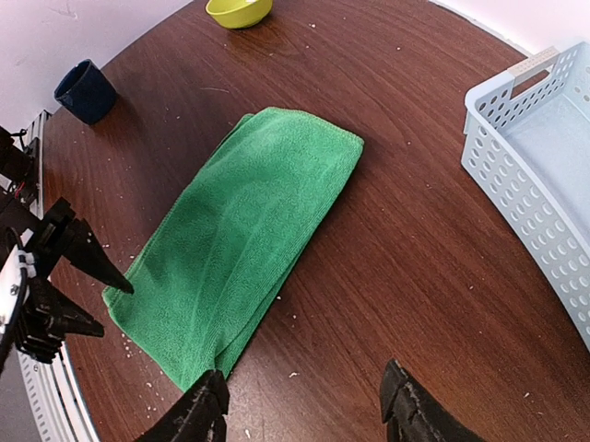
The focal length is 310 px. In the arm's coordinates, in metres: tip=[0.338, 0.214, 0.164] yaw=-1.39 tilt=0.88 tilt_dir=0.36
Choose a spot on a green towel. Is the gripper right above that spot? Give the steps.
Green towel: at (214, 266)
Going straight down, the gripper lands at: (344, 369)
Error right in the picture ~ -0.110 m
Error up in the picture ~ 0.090 m
Picture right, in the arm's axes = (cos(yaw), sin(yaw)) = (cos(-1.39), sin(-1.39)) = (0.180, -0.984)
Picture up, in the arm's axes = (-sin(yaw), cos(yaw)) = (0.984, 0.180)
Move = error right * picture right + error up * picture up = -0.110 * (0.180, -0.984) + 0.090 * (0.984, 0.180) = (0.069, 0.124) m
Goal = tip + move = (0.338, 0.214) + (0.069, 0.124) = (0.407, 0.338) m
Length of the move = sqrt(0.069**2 + 0.124**2) = 0.142 m
Lined up (within 0.02 m)? 0.142 >= 0.02, so no
